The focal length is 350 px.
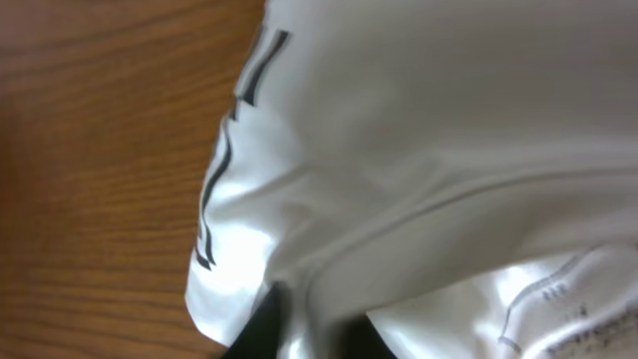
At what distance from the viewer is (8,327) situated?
0.264 meters

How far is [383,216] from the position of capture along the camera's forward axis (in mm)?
143

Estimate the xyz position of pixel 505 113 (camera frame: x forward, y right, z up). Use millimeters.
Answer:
(137, 72, 26)

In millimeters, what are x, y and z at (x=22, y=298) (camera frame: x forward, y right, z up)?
(253, -220, -89)

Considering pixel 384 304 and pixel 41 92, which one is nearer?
pixel 384 304

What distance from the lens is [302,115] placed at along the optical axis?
15.5 cm

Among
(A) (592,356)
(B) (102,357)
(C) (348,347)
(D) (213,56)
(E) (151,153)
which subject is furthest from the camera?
(B) (102,357)

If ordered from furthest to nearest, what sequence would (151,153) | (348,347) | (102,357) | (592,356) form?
(102,357)
(151,153)
(592,356)
(348,347)

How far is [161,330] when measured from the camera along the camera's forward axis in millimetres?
216

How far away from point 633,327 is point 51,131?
0.308 m

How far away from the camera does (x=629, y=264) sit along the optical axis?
0.412 feet

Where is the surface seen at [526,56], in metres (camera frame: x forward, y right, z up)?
(0.134, 0.078, 0.046)

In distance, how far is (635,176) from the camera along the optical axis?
0.411 feet

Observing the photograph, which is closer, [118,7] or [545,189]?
[545,189]

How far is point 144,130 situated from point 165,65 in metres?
0.039

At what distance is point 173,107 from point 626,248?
20.9cm

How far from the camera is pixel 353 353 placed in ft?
0.196

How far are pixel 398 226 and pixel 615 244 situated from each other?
2.99 inches

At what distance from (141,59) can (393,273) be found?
0.172 meters

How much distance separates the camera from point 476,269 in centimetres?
13.8

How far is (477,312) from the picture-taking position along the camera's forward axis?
0.451ft

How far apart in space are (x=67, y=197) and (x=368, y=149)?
0.201 metres
